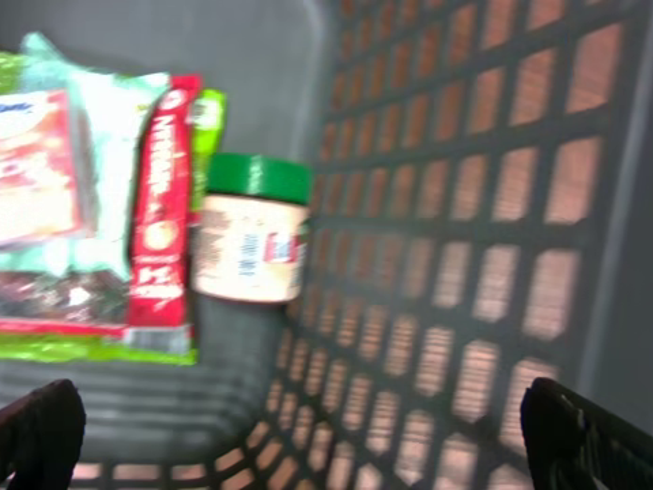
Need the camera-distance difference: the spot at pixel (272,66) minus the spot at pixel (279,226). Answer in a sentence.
With the spot at pixel (279,226) set to zero depth, the spot at pixel (272,66) sits at 2.2 inches.
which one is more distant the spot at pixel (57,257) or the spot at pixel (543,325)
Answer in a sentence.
Ranking the spot at pixel (57,257) and the spot at pixel (543,325) by depth, the farther comes out as the spot at pixel (57,257).
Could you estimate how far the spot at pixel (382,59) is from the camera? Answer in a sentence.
The spot at pixel (382,59) is at a depth of 10.2 inches.
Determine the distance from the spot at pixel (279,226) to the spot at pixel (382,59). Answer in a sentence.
The distance separating the spot at pixel (279,226) and the spot at pixel (382,59) is roughly 4.5 inches.
